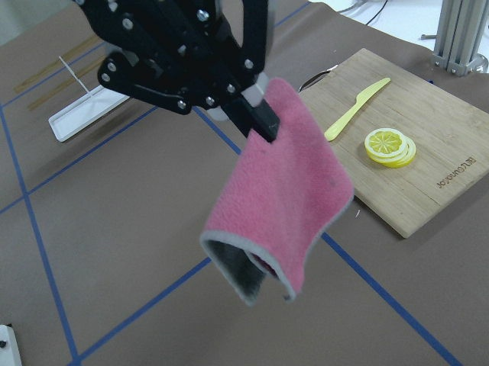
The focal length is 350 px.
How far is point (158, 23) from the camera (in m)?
0.19
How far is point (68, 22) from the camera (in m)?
1.18
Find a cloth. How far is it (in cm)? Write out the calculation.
Location: (287, 188)
Edge pixels: (240, 296), (317, 125)
Span in pixels = sqrt((317 - 240)**2 + (296 - 125)**2) = 188 px
Physical span ~ 13.9 cm
Depth = focal length * physical span / span in pixels = 350 * 13.9 / 188 = 25.9 cm
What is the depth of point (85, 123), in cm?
83.2
